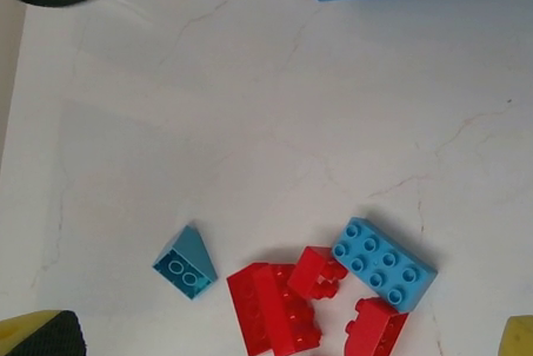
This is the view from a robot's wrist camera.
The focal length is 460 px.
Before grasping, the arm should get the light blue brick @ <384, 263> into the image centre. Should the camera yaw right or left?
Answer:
right
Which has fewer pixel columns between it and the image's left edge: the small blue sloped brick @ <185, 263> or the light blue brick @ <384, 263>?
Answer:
the small blue sloped brick
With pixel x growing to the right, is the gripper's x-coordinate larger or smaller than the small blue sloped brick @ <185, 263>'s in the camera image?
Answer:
larger
